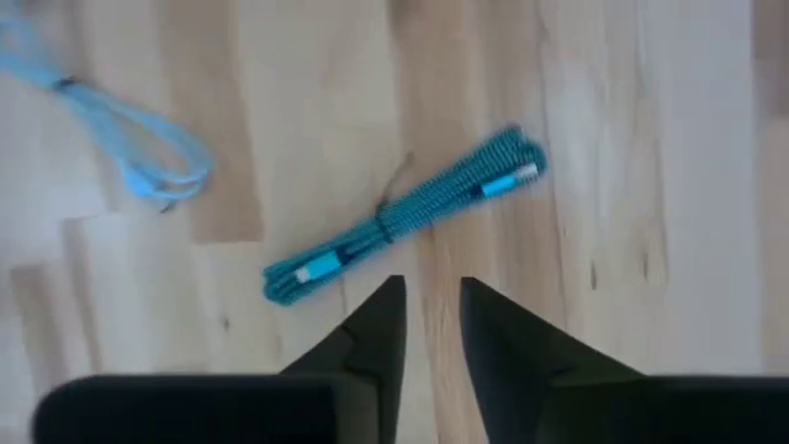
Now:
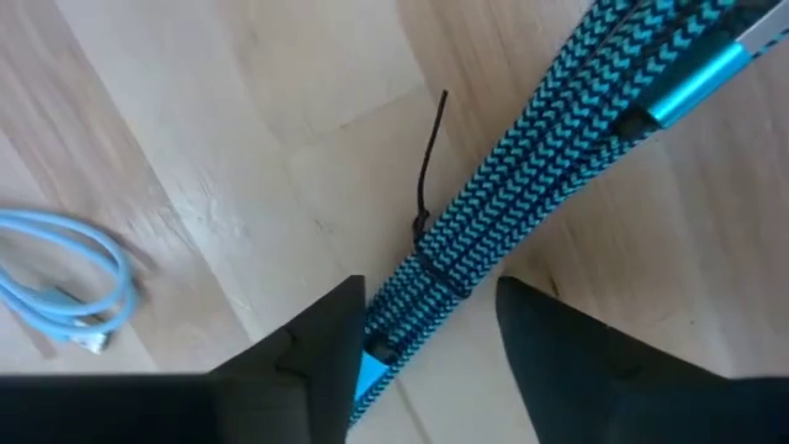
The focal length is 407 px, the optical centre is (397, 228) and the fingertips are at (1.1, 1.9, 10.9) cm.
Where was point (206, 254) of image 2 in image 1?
[258, 170]
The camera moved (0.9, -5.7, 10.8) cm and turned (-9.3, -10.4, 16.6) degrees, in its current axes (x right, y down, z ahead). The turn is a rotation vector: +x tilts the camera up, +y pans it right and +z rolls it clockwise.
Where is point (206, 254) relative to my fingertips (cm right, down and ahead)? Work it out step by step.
In image 1: (258, 170)
Lens distortion: small
Without the rotation = (258, 170) rotated by (9.3, 10.4, -16.6) degrees = (313, 137)
Shift in y = 137 - 254 = -117 px
Pixels from centre = 137 - 228 = -91 px
Depth = (focal length · move down - pixels from centre · move ahead) / shift = (407 · (-5.7) - (-91) · 10.8) / (-117) = (-2319.9 - (-982.8)) / (-117) = -1337.1 / (-117) = 11.4 cm
Right of the camera = (x - centre x) · depth / focal length = (206 - 397) · 11.4 / 407 = -5.3 cm
Down from the camera = (y - centre y) · depth / focal length = (254 - 228) · 11.4 / 407 = 0.7 cm
From the fingertips = (right, down, depth) - fingertips = (-5.3, 0.7, 11.4) - (1.1, 1.9, 10.9) = (-6.4, -1.2, 0.5) cm
Between the fingers? no
